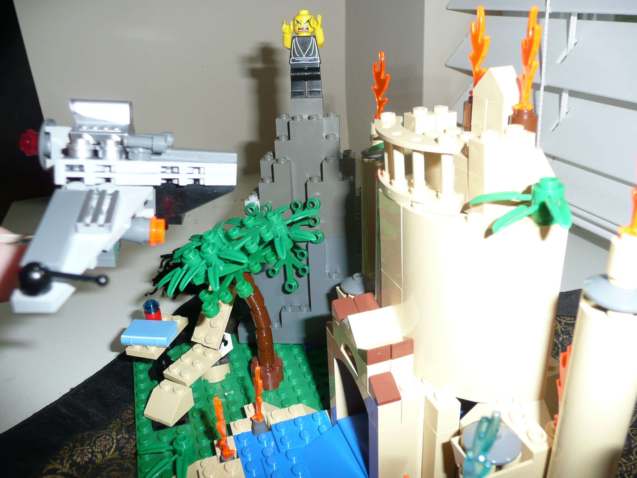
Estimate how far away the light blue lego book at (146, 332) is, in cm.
27.1
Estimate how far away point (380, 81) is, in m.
0.218
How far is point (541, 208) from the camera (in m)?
0.132
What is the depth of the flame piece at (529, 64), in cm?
14.2
